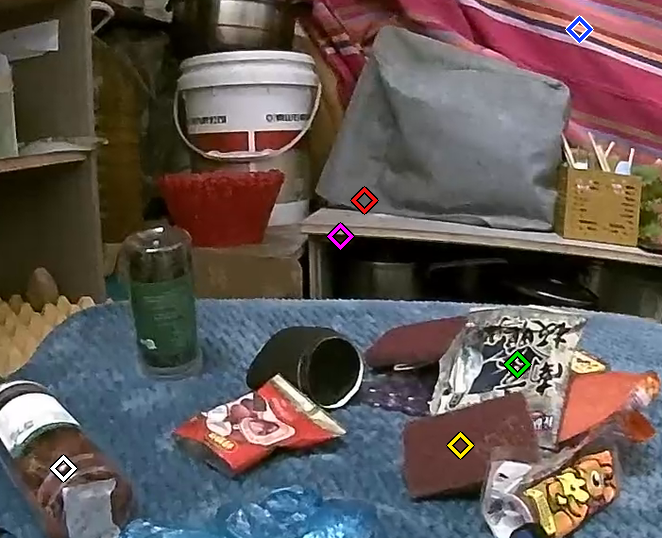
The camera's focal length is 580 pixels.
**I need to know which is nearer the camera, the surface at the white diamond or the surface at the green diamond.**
surface at the white diamond

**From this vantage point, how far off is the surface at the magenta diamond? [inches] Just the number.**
40.8

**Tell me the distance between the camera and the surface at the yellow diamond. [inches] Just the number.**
13.7

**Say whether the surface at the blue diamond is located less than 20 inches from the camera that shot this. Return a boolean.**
False

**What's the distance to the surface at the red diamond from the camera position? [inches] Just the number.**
48.3

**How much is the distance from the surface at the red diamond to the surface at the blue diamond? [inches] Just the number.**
27.6

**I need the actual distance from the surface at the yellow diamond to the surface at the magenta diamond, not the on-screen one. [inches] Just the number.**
28.0

